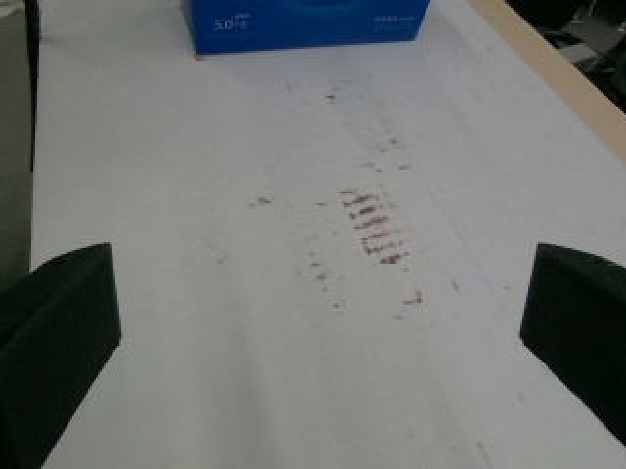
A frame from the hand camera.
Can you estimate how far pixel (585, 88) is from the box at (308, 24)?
12.2 in
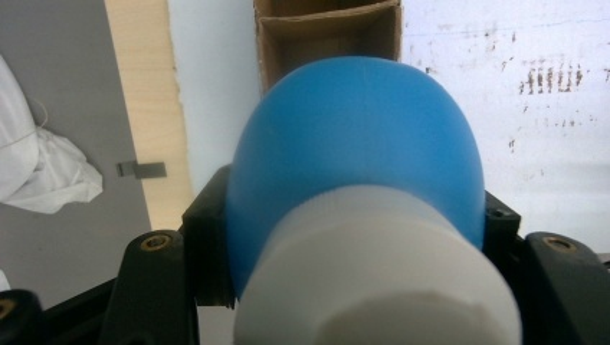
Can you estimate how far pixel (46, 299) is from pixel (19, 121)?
28.3 in
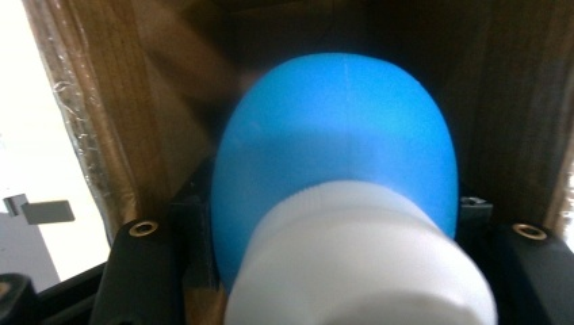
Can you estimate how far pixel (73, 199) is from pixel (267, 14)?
9.3 in
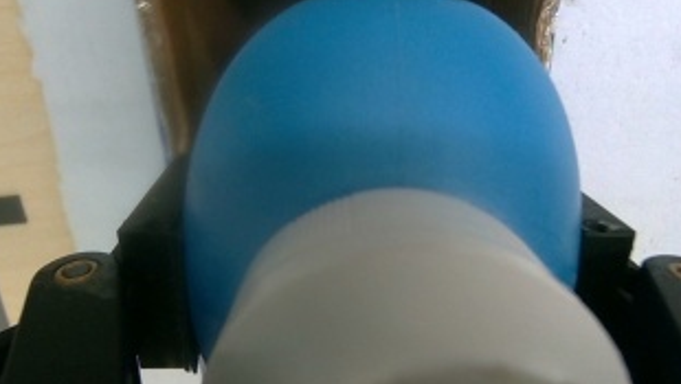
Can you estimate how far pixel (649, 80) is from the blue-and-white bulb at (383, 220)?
11.4 in
